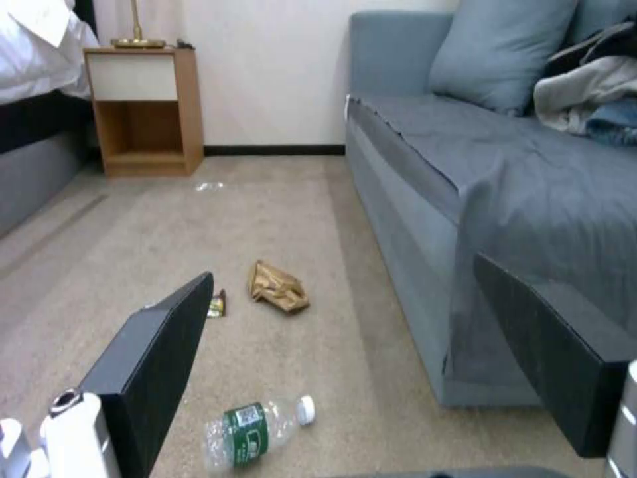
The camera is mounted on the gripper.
Which lies at a shorter distance from the camera: the green label at pixel <255, 427> or the tan paper wad at pixel <276, 288>? Reply in plain English. Measured from the camera, the closer of the green label at pixel <255, 427> and the tan paper wad at pixel <276, 288> is the green label.
Estimate the distance between the camera and the point at <395, 390>. No need to be exact. Reply in plain English. The depth of the point at <395, 390> is 61 cm.
Between the green label at pixel <255, 427> and the tan paper wad at pixel <276, 288>, how far is it? No need to be exact. Reply in plain English. Between the tan paper wad at pixel <276, 288> and the green label at pixel <255, 427>, the distance is 34 cm.
Would the point at <564, 386> be farther from the viewpoint than the point at <288, 308>? No.
